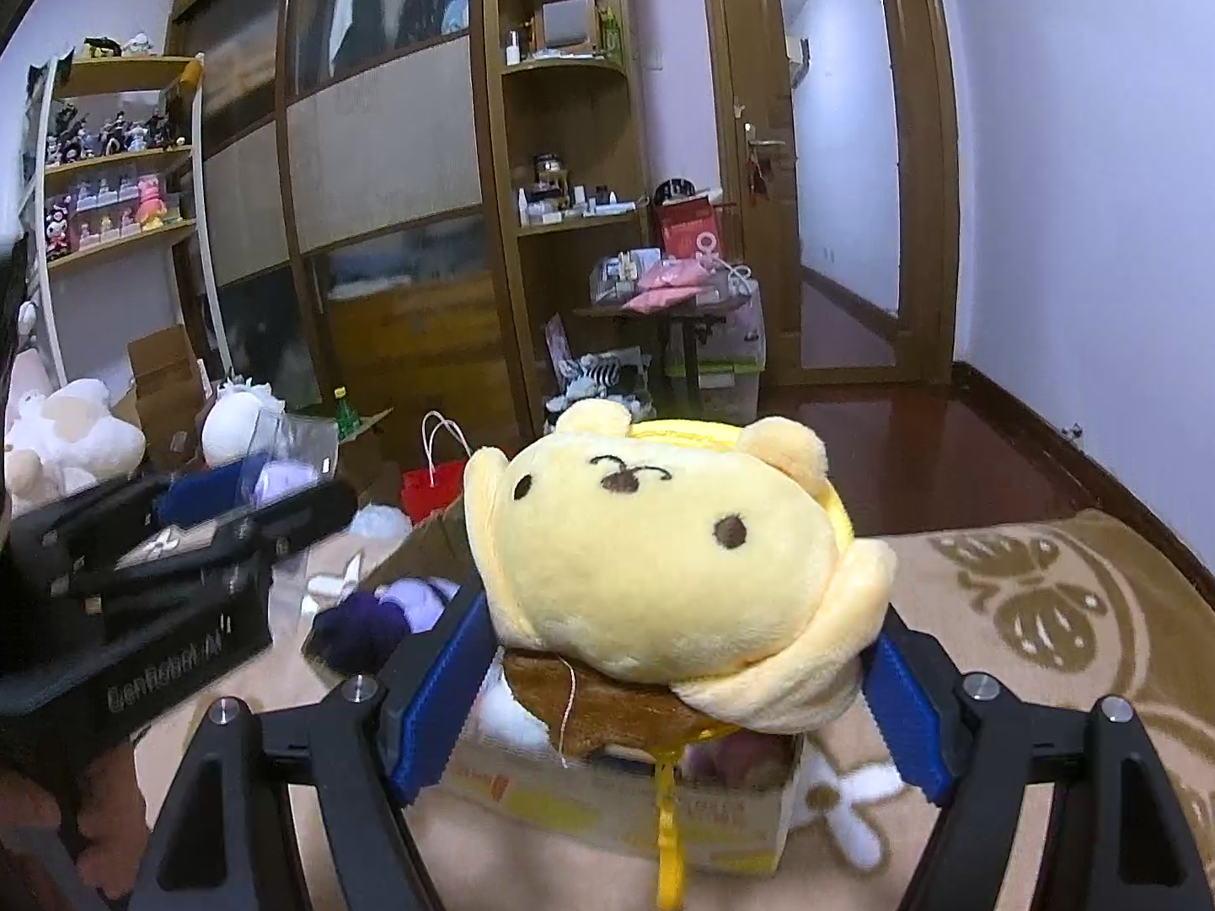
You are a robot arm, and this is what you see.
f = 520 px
Query: please estimate depth for the cardboard box seen at <599, 803>
(1) 0.336 m
(2) 0.121 m
(3) 0.239 m
(4) 0.170 m
Result: (4) 0.170 m
Query: Any idea how wide the yellow plush bear is?
(1) 0.017 m
(2) 0.050 m
(3) 0.085 m
(4) 0.029 m
Result: (2) 0.050 m
Query: Is the yellow plush bear farther from the camera than the beige patterned blanket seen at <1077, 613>, or is it the other way around?
(1) the beige patterned blanket
(2) the yellow plush bear
Result: (1) the beige patterned blanket
Query: Between the yellow plush bear seen at <698, 570> and the beige patterned blanket seen at <1077, 613>, what's the distance?
(1) 0.208 m
(2) 0.377 m
(3) 0.115 m
(4) 0.063 m
Result: (2) 0.377 m
